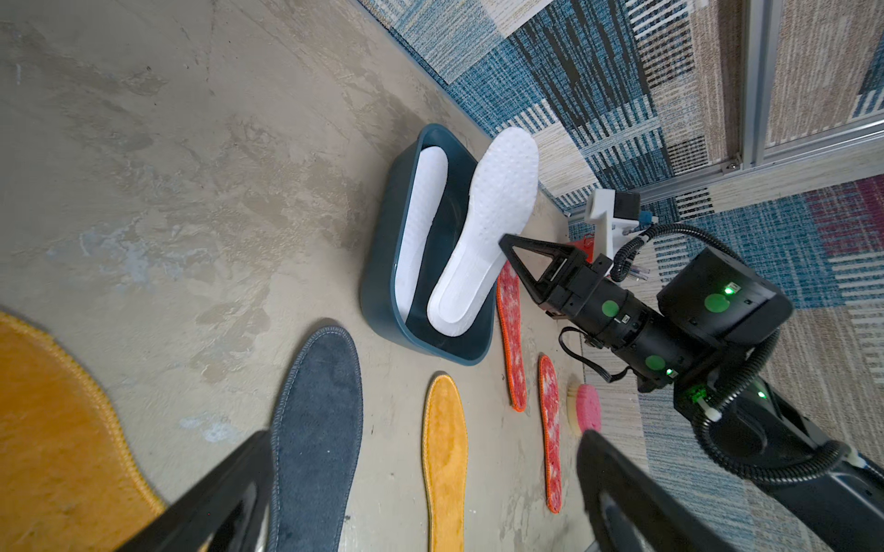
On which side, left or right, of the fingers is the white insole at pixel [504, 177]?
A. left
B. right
B
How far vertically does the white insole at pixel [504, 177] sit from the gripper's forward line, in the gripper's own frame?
15 mm up
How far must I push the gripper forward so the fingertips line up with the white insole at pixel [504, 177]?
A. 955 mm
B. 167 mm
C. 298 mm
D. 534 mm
C
